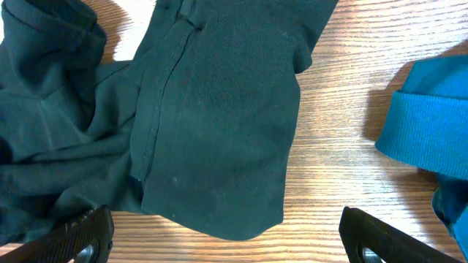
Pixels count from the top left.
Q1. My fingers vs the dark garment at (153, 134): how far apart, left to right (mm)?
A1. left: 65

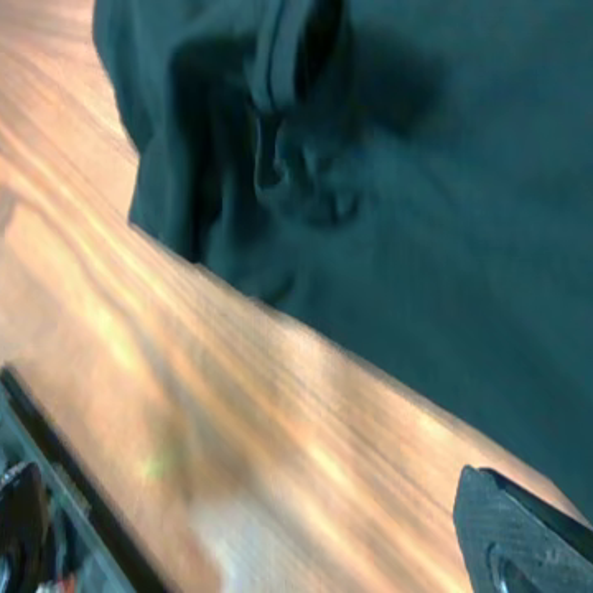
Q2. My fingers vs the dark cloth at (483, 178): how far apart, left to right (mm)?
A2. right: 82

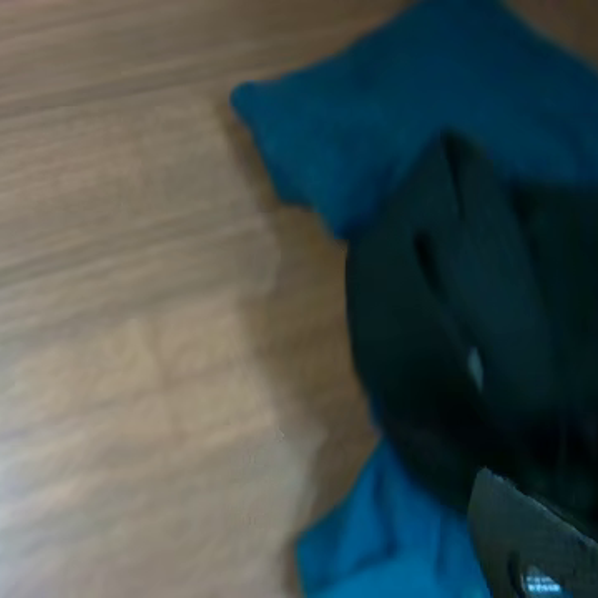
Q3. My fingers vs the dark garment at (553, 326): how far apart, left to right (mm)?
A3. right: 181

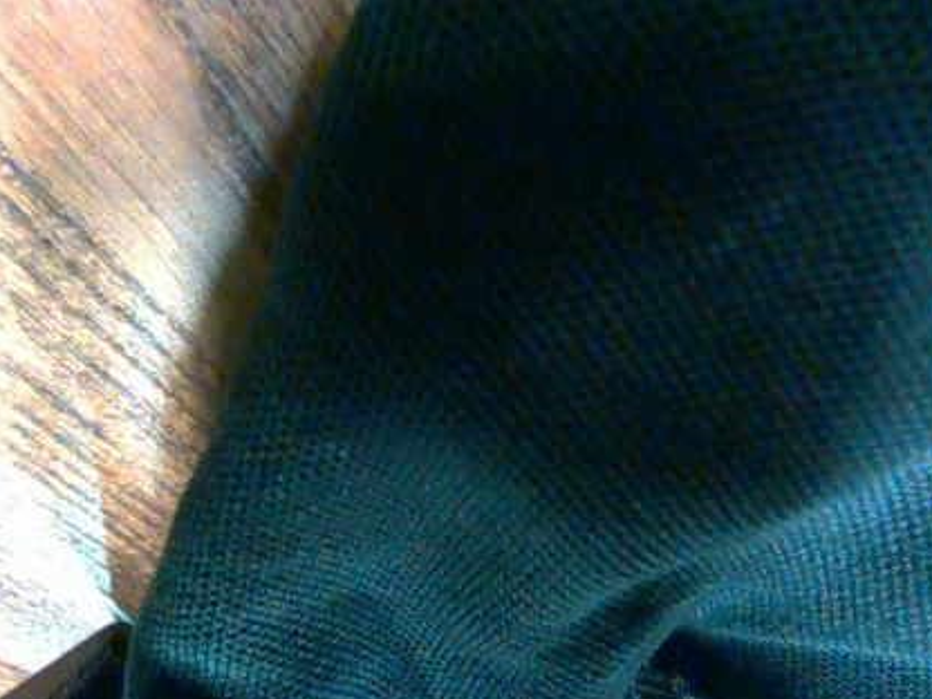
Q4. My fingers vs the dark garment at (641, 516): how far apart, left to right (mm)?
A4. right: 23

